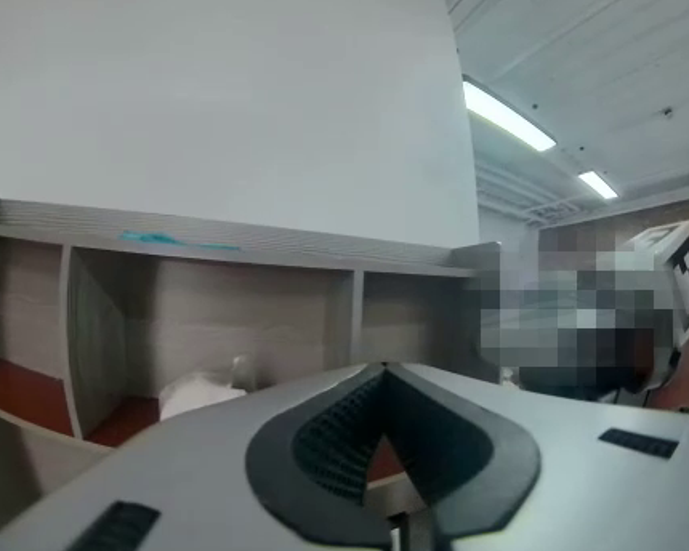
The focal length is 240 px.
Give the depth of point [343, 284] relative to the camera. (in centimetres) approx. 30.0 centimetres
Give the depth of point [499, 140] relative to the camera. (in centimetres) approx. 210.9 centimetres
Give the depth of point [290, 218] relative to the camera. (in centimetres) approx. 37.4 centimetres
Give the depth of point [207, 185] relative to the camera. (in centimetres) approx. 33.5 centimetres
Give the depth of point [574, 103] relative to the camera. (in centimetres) approx. 124.3 centimetres
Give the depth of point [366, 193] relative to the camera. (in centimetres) approx. 41.4 centimetres
